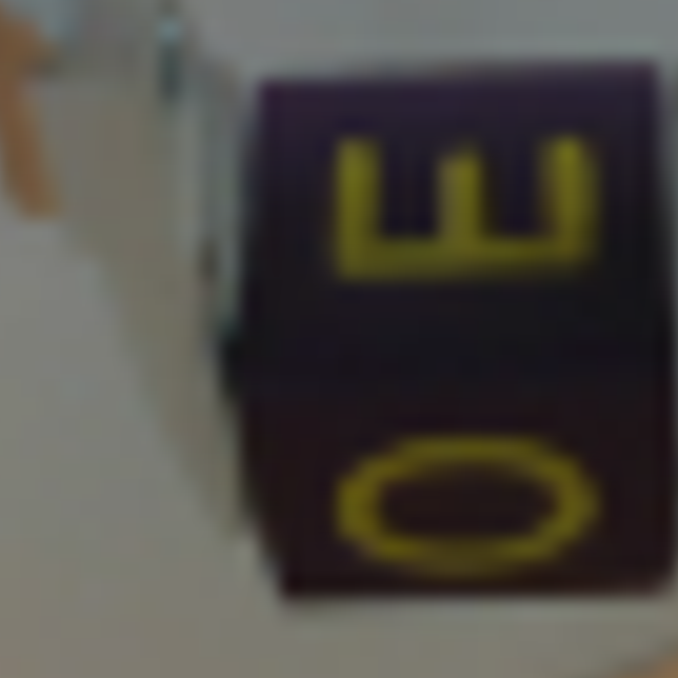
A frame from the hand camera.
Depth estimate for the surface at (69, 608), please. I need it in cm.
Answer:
It's roughly 38.8 centimeters from the lens.
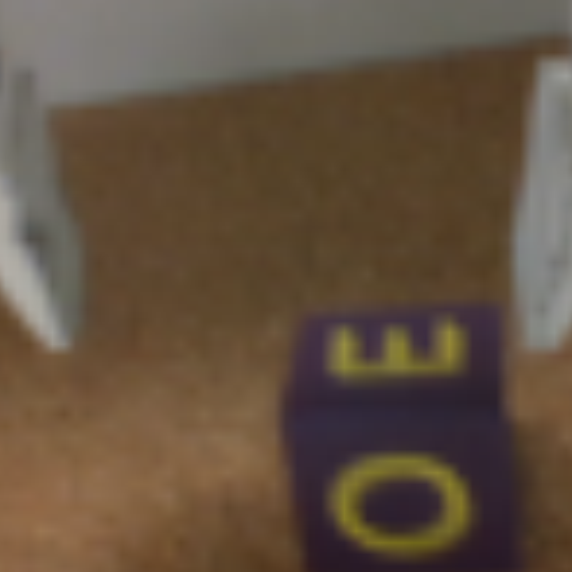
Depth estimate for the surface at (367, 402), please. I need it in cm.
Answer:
It's roughly 18.8 centimeters from the lens.
